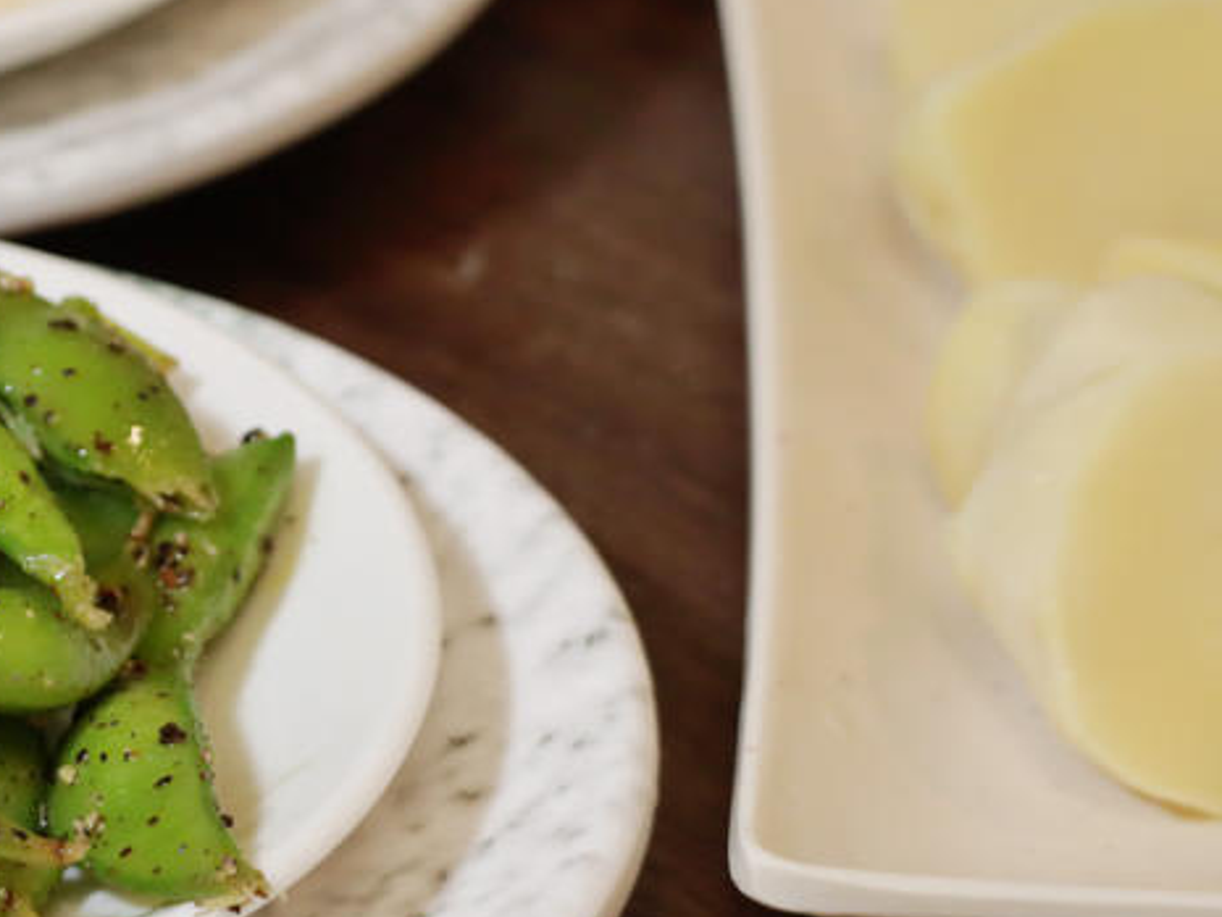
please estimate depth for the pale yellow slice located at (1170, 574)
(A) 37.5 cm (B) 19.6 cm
A

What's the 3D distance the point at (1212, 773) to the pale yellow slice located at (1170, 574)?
1.8 cm

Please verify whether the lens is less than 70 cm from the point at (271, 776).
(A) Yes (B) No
A

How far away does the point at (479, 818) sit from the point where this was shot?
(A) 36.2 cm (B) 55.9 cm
A

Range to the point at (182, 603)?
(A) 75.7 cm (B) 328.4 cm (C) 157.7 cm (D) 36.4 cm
D

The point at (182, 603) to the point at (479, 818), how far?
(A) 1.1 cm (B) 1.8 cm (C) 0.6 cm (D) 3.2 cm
D

